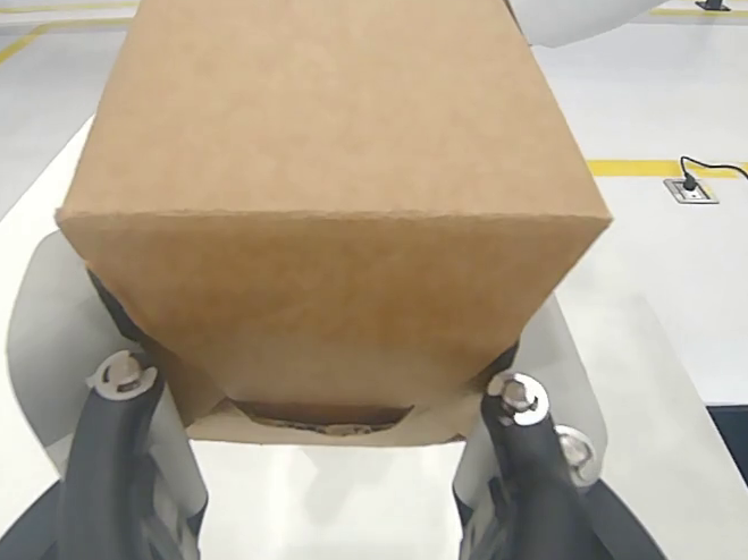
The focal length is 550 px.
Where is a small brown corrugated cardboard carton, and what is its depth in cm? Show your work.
Position in the image: (335, 188)
Opposite edges: (66, 198), (605, 208)
Apparent size = sqrt((605 - 66)^2 + (208 - 198)^2) = 539 px
True size: about 7.3 cm
Distance = focal length * true size / apparent size = 550 * 7.3 / 539 = 7.4 cm
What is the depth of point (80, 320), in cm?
9.6
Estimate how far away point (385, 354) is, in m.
0.10
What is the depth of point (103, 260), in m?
0.08
